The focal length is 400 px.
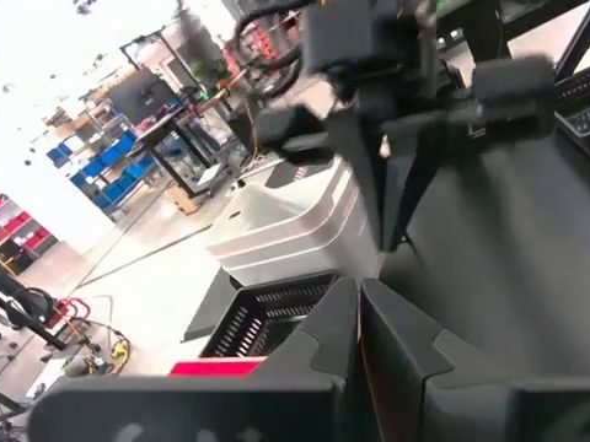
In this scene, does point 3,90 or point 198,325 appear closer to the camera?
point 198,325

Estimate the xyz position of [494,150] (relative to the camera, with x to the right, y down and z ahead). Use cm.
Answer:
(30.2, -10.7, 58.1)

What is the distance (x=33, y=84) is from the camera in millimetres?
4427

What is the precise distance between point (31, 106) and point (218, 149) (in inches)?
81.27

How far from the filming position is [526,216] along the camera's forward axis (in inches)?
17.50

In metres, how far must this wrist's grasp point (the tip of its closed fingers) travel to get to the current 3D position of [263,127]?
0.20

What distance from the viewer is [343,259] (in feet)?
1.41

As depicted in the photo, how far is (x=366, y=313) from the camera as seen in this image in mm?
89

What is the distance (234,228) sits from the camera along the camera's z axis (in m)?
0.54

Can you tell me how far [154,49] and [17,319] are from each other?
3.34 metres

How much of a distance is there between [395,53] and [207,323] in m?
2.45

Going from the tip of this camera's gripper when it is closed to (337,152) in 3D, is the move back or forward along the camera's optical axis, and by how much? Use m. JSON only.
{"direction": "forward", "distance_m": 0.146}

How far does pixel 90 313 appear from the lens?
12.553 feet

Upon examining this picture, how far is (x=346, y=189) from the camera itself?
1.476 ft

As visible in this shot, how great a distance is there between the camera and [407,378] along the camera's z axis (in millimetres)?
64

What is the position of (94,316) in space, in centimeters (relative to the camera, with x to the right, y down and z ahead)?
(-183.0, 87.1, 373.8)

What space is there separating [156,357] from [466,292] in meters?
2.54

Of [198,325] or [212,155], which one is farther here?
[212,155]

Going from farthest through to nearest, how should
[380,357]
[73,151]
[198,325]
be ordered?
[73,151], [198,325], [380,357]

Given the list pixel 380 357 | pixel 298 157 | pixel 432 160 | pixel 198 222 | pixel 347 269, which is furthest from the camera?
pixel 198 222

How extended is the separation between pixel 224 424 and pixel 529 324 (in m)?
0.39

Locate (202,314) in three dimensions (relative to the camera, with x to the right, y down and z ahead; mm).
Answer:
(-594, 606, 2603)

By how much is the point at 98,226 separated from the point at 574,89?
5352 millimetres

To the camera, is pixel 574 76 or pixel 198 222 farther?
pixel 198 222

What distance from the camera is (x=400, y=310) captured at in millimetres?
82

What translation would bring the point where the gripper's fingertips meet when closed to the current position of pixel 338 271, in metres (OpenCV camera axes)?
(0.030, 0.036, 0.324)

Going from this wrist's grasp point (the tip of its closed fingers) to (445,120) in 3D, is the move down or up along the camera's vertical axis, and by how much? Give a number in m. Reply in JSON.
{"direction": "up", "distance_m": 0.077}
